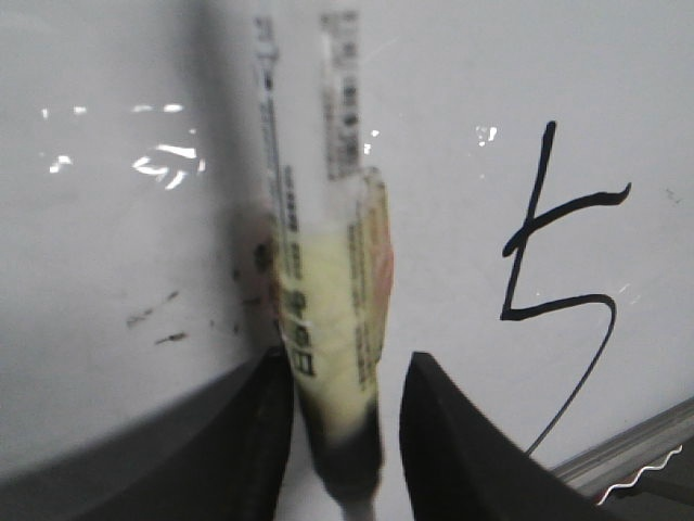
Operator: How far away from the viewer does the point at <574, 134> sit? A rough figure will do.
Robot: The depth is 6 inches.
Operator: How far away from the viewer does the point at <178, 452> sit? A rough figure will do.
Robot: The depth is 3 inches.
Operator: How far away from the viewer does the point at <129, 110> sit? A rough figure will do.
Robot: The depth is 4 inches.
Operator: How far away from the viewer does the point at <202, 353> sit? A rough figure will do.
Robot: The depth is 4 inches.
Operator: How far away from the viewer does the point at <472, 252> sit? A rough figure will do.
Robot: The depth is 6 inches.
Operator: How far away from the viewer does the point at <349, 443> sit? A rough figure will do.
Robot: The depth is 4 inches.
